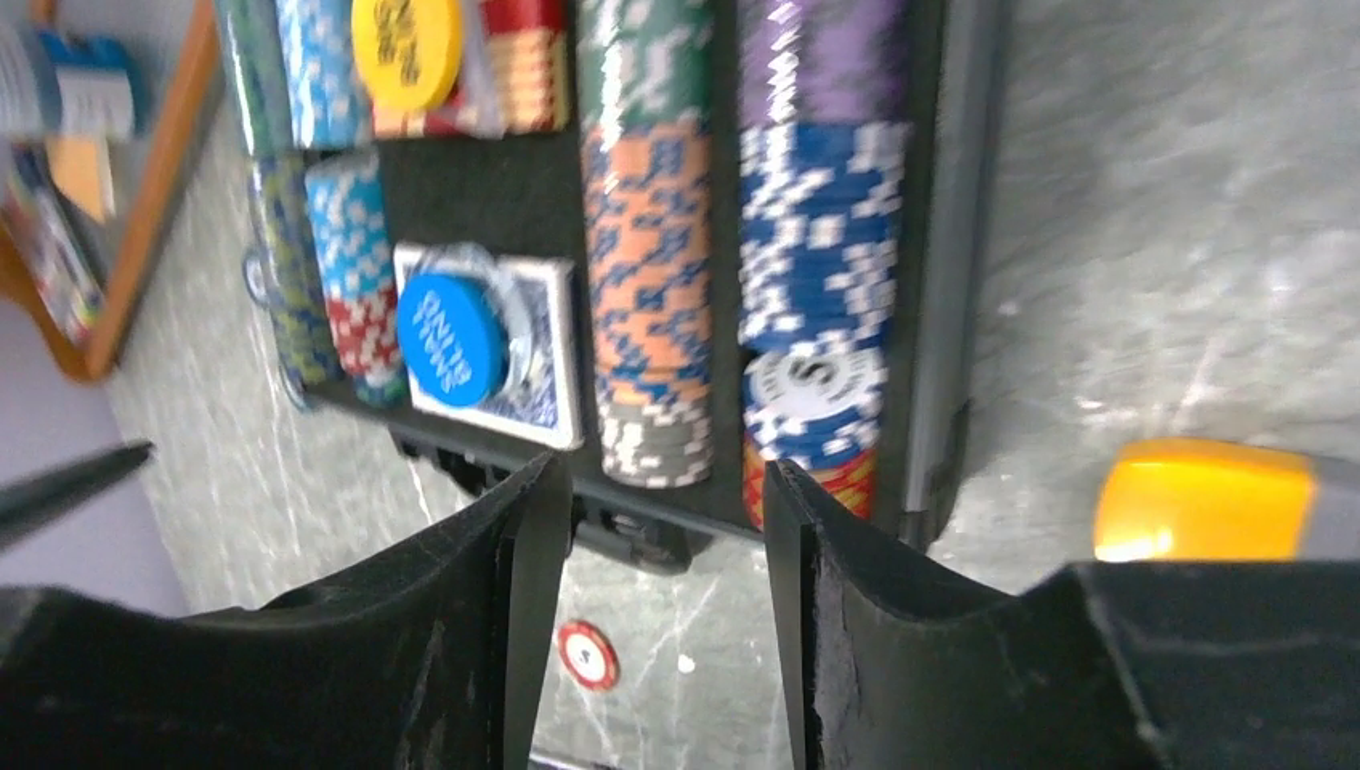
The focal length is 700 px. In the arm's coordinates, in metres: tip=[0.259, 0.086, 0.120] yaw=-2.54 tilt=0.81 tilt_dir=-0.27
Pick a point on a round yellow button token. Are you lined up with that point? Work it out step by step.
Round yellow button token: at (393, 64)
Going straight down, the gripper lands at: (779, 405)
Gap right in the image ≈ -0.130 m
Gap up in the image ≈ 0.094 m
Image right, in the arm's axes = (cos(yaw), sin(yaw)) = (cos(-2.54), sin(-2.54)) = (-0.824, -0.566)
Image up, in the arm's axes = (-sin(yaw), cos(yaw)) = (0.566, -0.824)
Move = gap right * image right + gap up * image up = -0.130 * (-0.824, -0.566) + 0.094 * (0.566, -0.824) = (0.160, -0.004) m
Target = tip + move = (0.259, 0.086) + (0.160, -0.004) = (0.419, 0.082) m
Distance to move = sqrt(0.160^2 + (-0.004)^2) = 0.160 m
Lined up (within 0.02 m)? 0.160 >= 0.02, so no
